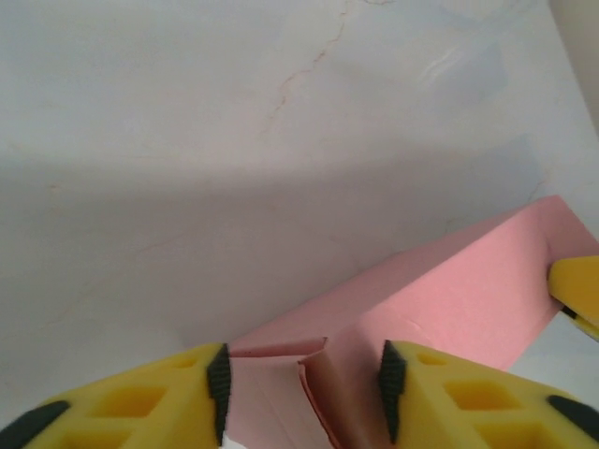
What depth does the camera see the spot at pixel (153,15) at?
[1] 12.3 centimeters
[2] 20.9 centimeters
[2]
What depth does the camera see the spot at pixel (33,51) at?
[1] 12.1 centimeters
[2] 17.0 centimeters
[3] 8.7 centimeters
[2]
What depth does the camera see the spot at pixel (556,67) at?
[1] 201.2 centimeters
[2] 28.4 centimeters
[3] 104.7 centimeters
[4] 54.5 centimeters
[4]
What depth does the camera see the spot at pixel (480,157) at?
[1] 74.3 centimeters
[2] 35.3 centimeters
[2]
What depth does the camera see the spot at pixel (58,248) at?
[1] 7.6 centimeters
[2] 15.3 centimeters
[2]
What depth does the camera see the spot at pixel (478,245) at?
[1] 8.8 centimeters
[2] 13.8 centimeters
[2]
